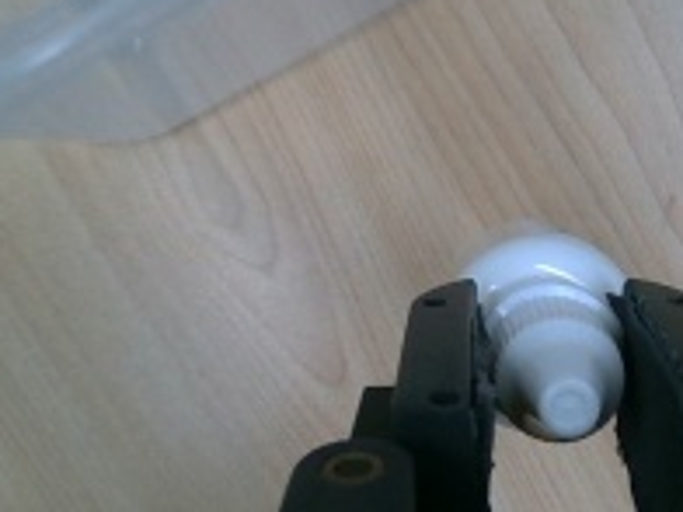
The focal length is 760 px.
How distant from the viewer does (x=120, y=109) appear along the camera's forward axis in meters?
0.208

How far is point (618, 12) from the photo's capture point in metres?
0.188

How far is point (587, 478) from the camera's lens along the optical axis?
0.674 ft

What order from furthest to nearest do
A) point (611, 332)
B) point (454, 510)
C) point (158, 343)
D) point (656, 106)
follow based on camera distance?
point (158, 343), point (656, 106), point (611, 332), point (454, 510)

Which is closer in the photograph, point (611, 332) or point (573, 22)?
point (611, 332)

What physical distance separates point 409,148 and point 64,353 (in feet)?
0.353

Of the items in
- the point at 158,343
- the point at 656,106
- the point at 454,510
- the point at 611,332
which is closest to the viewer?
the point at 454,510

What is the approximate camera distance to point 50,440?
222 millimetres

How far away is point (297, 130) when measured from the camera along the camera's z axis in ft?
0.663

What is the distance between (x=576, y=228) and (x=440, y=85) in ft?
0.170

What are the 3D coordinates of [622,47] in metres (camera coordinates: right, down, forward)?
(0.073, -0.055, 0.189)

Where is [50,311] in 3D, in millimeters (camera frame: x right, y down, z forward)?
(-75, 15, 217)

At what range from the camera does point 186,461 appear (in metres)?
0.218

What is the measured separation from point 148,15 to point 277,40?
3.2 cm

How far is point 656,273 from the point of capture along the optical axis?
195 mm

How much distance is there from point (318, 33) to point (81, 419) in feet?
0.400

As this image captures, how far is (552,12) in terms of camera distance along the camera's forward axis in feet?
0.624

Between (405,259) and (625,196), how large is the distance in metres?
0.061

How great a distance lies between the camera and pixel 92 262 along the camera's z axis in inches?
8.42

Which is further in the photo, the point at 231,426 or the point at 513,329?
the point at 231,426

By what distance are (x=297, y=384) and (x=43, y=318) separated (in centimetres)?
6.9

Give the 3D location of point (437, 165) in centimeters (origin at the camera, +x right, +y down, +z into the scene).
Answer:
(2.6, -2.4, 19.9)
